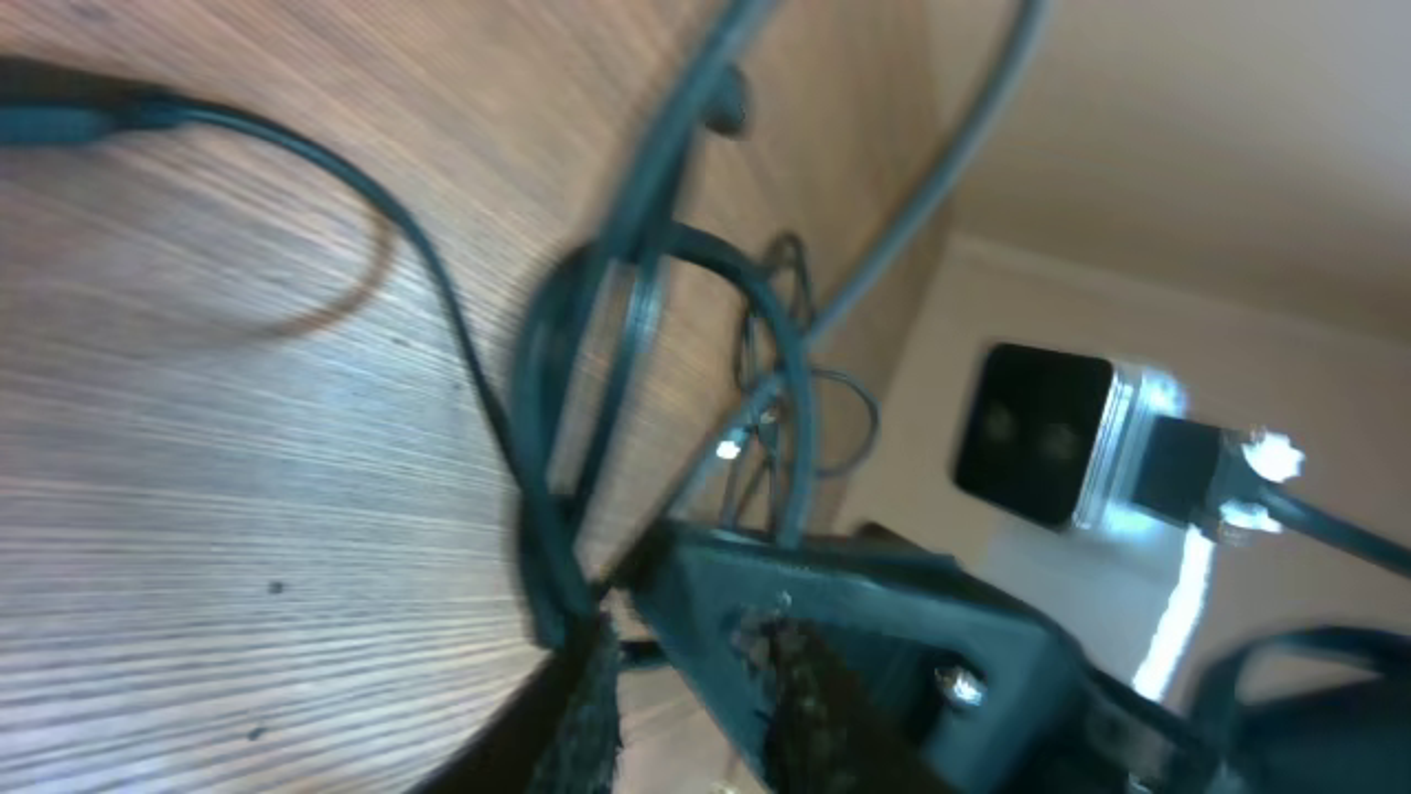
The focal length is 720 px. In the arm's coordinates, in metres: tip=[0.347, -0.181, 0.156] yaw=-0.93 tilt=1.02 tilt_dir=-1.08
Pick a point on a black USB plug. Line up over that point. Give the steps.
Black USB plug: pixel (67, 106)
Going straight down, the gripper lands at: (535, 564)
Error right in the picture ≈ 0.013 m (measured parallel to the ground, though from here the point appears left of the landing spot)
Error up in the picture ≈ 0.048 m
Picture right, in the arm's axes = (cos(yaw), sin(yaw)) = (cos(-0.93), sin(-0.93)) = (0.598, -0.802)
Picture up, in the arm's axes = (-sin(yaw), cos(yaw)) = (0.802, 0.598)
Move = error right × picture right + error up × picture up = 0.013 × (0.598, -0.802) + 0.048 × (0.802, 0.598) = (0.046, 0.018) m
Goal = tip + move = (0.347, -0.181) + (0.046, 0.018) = (0.393, -0.163) m
Distance to move = √(0.046² + 0.018²) = 0.049 m
Lined up before moving (within 0.02 m)? 0.049 ≥ 0.02, so no
